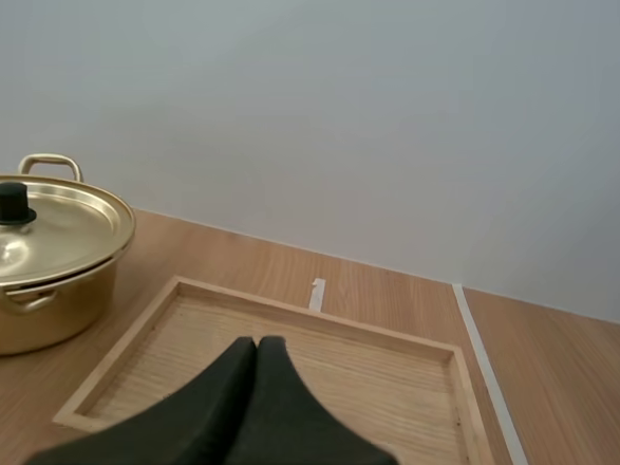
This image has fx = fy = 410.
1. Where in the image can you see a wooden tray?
(388, 377)
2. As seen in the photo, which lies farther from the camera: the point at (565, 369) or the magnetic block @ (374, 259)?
I'd need a view that shows the magnetic block, and this one doesn't.
